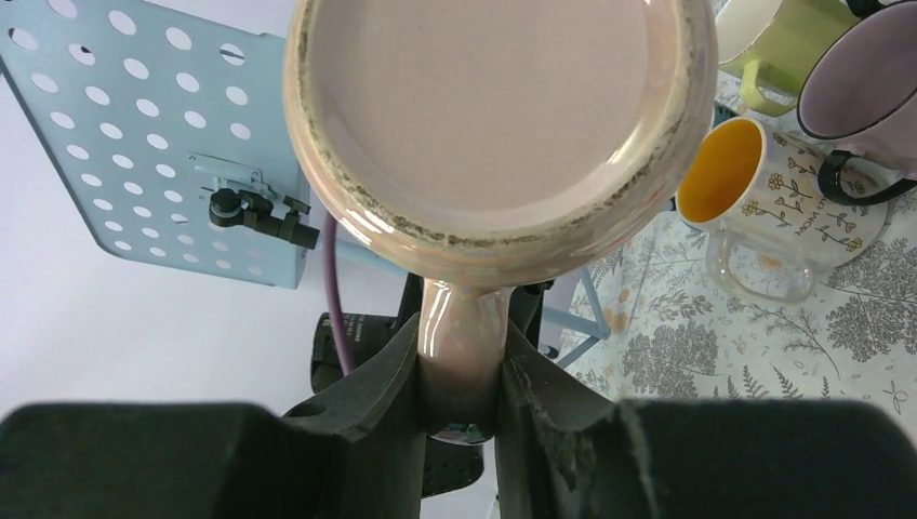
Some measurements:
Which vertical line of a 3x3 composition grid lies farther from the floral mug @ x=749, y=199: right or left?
left
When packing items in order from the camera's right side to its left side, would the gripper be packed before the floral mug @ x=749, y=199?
no
